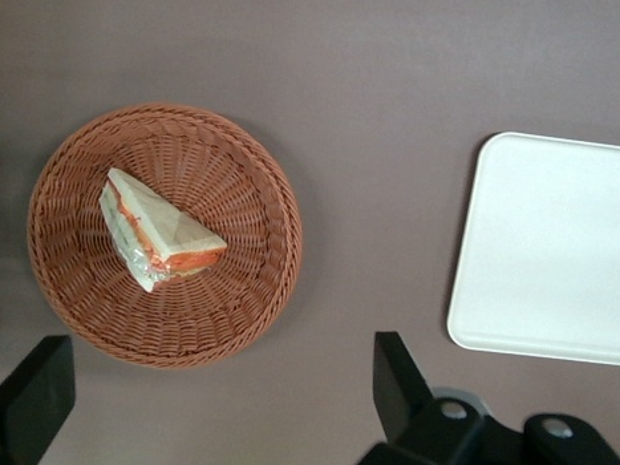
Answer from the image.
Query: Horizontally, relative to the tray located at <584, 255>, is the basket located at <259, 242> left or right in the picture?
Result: Left
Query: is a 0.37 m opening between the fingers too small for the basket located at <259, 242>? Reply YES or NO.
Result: NO
